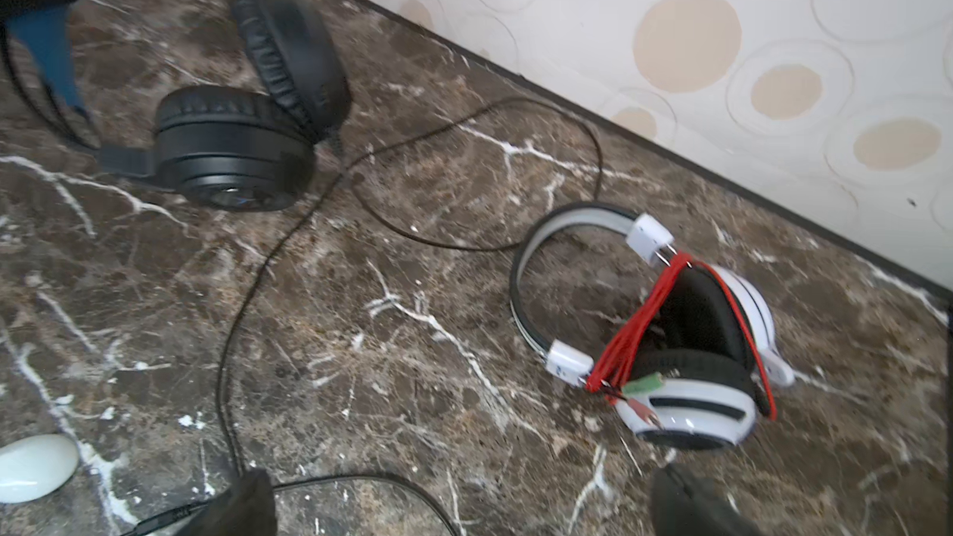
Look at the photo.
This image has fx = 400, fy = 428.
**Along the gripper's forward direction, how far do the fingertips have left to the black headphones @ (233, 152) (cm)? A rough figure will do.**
18

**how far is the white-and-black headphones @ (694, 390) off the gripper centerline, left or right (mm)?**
right: 162

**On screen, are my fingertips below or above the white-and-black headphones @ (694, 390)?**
below

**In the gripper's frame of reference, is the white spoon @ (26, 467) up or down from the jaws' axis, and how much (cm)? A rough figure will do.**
down: 18

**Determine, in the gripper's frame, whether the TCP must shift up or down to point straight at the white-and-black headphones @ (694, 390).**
down

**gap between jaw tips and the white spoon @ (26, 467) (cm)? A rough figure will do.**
39

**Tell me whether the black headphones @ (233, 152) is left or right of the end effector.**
left

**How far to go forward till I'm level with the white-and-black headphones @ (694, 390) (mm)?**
147

